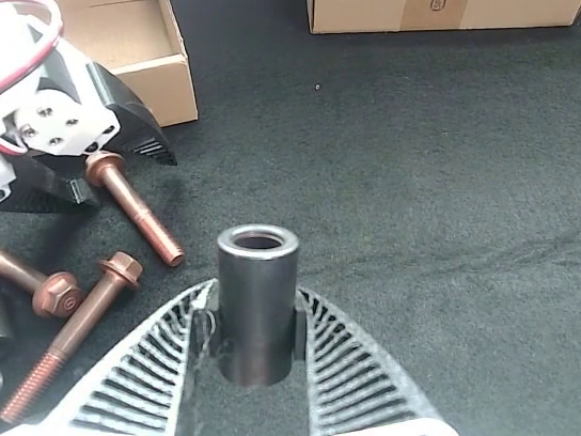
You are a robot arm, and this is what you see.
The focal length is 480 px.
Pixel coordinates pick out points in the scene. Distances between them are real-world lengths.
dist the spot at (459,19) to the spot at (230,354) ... 30 centimeters
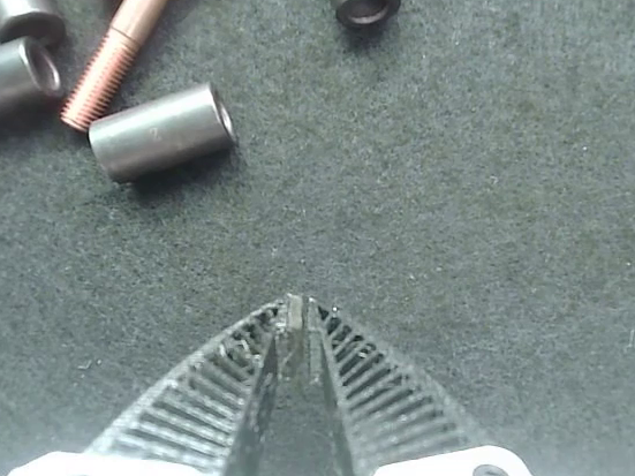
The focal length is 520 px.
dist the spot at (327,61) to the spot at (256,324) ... 8 centimeters
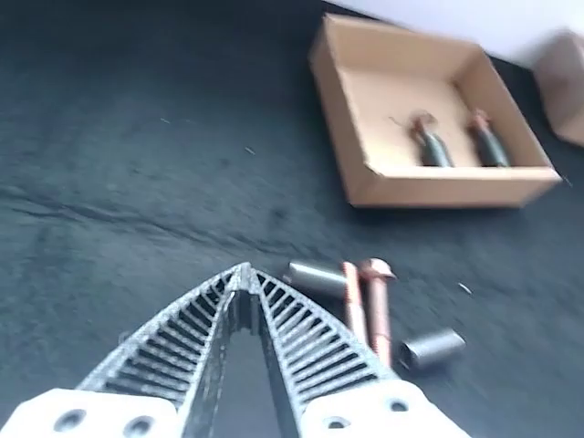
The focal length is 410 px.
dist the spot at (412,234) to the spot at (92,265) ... 20 centimeters
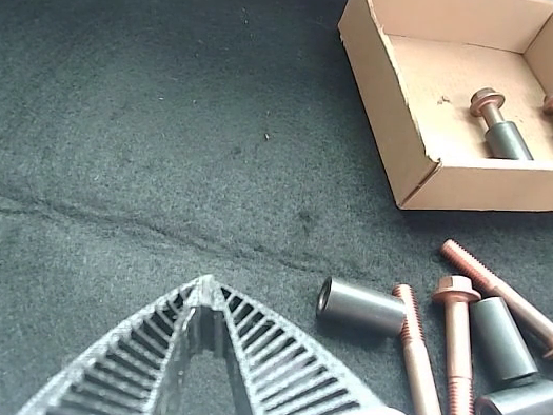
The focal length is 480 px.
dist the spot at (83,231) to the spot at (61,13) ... 14 centimeters
